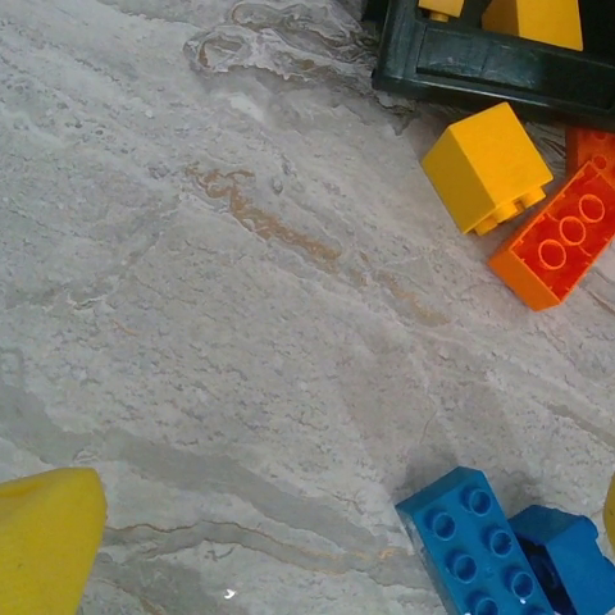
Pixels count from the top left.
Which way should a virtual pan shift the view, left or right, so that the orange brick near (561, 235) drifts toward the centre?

right

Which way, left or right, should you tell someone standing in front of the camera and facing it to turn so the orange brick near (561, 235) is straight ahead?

left

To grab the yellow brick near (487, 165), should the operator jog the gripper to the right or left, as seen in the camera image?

right

